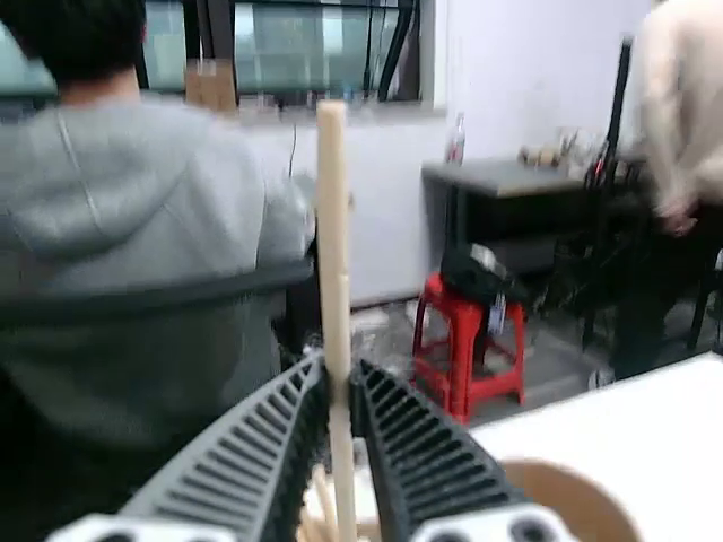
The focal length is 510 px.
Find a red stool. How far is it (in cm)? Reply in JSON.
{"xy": [460, 390], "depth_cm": 153.1}
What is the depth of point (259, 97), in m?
2.091
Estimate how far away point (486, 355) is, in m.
1.847
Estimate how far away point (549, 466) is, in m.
0.228
